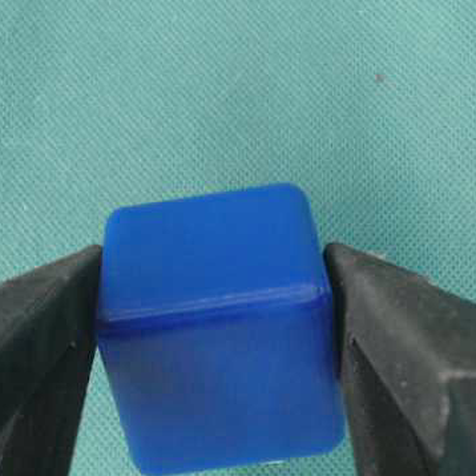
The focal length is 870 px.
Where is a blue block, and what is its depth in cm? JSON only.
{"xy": [218, 349], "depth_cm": 14.0}
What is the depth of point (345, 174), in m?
0.214
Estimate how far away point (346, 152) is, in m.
0.216
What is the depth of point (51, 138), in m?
0.213
